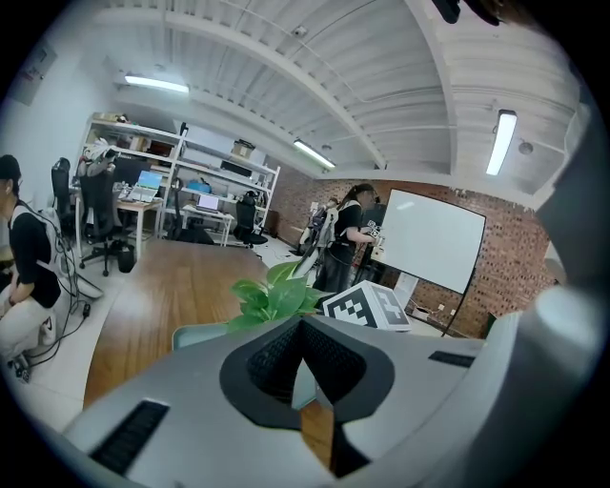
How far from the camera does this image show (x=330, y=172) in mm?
4045

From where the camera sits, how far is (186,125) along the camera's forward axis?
10.406 feet

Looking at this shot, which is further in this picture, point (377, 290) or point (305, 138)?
point (305, 138)

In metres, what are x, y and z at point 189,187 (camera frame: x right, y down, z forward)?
(-1.944, -0.903, 2.044)

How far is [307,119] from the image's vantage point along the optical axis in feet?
7.54

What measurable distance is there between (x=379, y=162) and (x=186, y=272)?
3.58 metres

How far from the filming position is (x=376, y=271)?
2.21 m

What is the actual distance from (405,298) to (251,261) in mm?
2610

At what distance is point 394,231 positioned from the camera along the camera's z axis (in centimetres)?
152.5

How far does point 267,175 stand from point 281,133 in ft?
3.40

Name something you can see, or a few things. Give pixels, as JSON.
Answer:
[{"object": "leaves", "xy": [277, 292]}]

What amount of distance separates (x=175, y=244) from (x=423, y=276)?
2.19 m

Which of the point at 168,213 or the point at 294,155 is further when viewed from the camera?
the point at 294,155

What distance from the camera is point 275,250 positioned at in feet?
12.71

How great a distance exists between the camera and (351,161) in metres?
3.55

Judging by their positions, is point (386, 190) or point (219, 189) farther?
point (219, 189)

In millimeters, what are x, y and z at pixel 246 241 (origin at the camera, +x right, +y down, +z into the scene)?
(-927, 38, 2331)

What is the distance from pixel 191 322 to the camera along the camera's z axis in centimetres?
26.8
